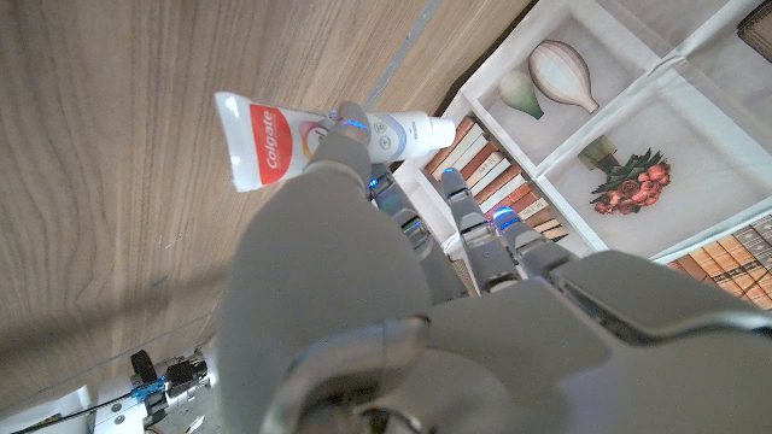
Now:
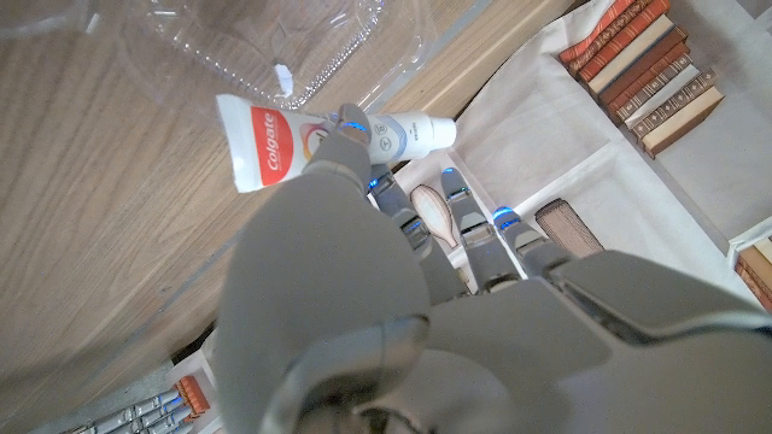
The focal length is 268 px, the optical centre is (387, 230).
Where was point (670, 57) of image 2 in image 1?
out of view
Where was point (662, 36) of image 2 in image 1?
out of view
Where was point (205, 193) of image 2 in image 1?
[330, 53]
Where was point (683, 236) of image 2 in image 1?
out of view
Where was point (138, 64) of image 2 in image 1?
out of view
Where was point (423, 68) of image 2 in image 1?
out of view
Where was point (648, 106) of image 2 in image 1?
out of view
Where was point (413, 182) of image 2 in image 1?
[531, 42]
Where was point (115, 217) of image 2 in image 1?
[264, 80]
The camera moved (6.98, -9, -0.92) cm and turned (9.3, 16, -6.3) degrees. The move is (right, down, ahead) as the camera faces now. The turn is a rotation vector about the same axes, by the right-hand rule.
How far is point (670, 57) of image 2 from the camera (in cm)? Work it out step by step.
Match in image 1: out of view, so can't triangulate
Estimated depth ~ 36.9 cm
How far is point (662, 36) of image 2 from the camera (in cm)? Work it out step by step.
Match in image 1: out of view, so can't triangulate
Estimated depth ~ 36.9 cm
